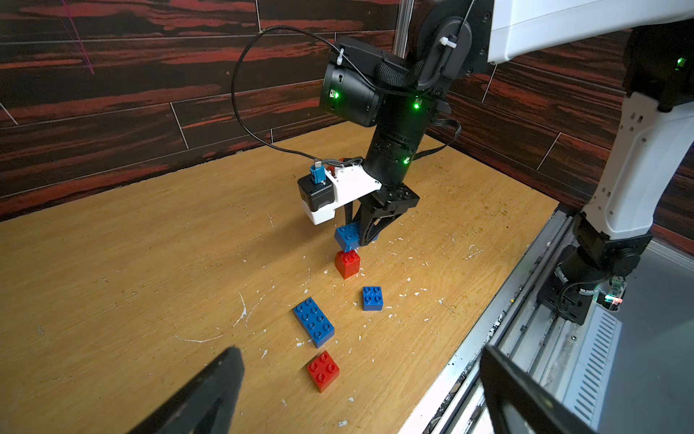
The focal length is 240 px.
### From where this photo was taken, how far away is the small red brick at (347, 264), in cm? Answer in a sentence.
Seen from the camera, the small red brick at (347, 264) lies at a depth of 41.8 cm.

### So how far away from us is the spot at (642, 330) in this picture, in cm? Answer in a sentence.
The camera sees the spot at (642, 330) at a depth of 41.5 cm.

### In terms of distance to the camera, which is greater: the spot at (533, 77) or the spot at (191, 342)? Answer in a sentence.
From the camera's viewpoint, the farther of the spot at (533, 77) and the spot at (191, 342) is the spot at (533, 77).

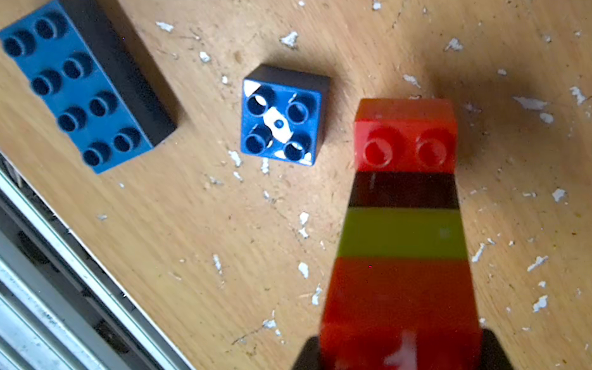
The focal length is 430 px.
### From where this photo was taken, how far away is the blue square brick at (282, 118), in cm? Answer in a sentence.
Seen from the camera, the blue square brick at (282, 118) lies at a depth of 17.2 cm.

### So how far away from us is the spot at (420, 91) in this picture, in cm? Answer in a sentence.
The camera sees the spot at (420, 91) at a depth of 17.2 cm.

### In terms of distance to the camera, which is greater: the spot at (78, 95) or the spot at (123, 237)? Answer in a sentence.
From the camera's viewpoint, the farther of the spot at (78, 95) and the spot at (123, 237) is the spot at (123, 237).

